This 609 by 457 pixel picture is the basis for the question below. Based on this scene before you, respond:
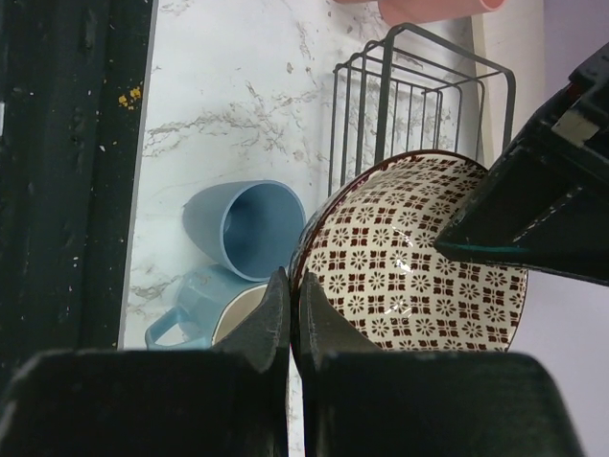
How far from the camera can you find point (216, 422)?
3.1 cm

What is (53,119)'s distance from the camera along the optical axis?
27.5cm

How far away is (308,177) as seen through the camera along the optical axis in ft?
1.437

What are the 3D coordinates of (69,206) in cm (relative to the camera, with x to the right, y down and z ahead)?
(-18.5, -1.7, 29.1)

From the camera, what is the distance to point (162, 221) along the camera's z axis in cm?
34.0

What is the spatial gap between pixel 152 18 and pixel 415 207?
0.278 metres

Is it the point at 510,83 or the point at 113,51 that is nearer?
the point at 113,51

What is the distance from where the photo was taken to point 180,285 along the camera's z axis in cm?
35.6

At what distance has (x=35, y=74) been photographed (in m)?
0.265

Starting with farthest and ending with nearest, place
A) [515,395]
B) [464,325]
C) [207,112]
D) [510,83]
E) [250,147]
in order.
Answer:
[510,83], [250,147], [207,112], [464,325], [515,395]

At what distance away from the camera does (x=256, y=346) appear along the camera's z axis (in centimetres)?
8.0

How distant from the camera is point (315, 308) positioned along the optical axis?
0.344 ft

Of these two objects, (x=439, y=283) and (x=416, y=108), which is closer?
(x=439, y=283)

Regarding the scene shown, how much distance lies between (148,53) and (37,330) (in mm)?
243

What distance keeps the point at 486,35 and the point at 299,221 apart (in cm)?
41.4

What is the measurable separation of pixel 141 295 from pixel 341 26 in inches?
14.39

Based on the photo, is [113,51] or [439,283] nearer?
[439,283]

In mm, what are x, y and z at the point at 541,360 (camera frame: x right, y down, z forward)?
(442, 247, 694)

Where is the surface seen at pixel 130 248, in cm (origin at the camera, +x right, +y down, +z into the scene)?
(-15.5, 1.8, 33.2)

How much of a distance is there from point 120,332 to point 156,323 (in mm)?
60

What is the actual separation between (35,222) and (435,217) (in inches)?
11.13

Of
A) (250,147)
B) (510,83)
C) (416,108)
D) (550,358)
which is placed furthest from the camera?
(550,358)

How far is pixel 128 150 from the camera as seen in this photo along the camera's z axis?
1.066ft
